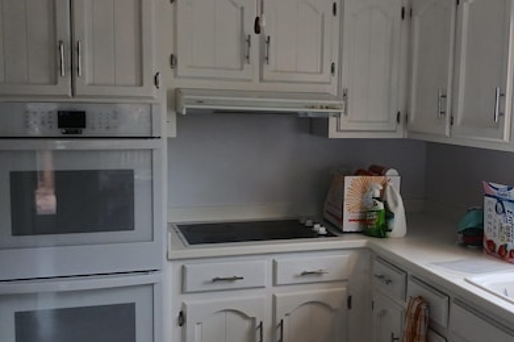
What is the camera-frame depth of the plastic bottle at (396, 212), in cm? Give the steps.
Opposite edges: (391, 181), (396, 238)
Actual size parallel to the image plane ≈ 26.7 cm
Apparent size = sqrt((396 - 391)^2 + (238 - 181)^2) = 57 px
Focal length ≈ 630 px
Distance = focal length * actual size / apparent size = 630 * 26.7 / 57 = 295.1 cm
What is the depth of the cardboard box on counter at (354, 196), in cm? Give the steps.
Opposite edges: (327, 192), (399, 192)
Actual size parallel to the image plane ≈ 34.2 cm
Apparent size = 399 - 327 = 72 px
Distance = focal length * actual size / apparent size = 630 * 34.2 / 72 = 299.2 cm
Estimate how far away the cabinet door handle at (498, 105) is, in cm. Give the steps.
Opposite edges: (499, 87), (497, 123)
Actual size parallel to the image plane ≈ 14.3 cm
Apparent size = sqrt((499 - 497)^2 + (123 - 87)^2) = 36 px
Distance = focal length * actual size / apparent size = 630 * 14.3 / 36 = 250.2 cm
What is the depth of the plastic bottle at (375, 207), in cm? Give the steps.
Opposite edges: (375, 183), (375, 237)
Actual size parallel to the image plane ≈ 25.2 cm
Apparent size = 237 - 183 = 54 px
Distance = focal length * actual size / apparent size = 630 * 25.2 / 54 = 294.0 cm
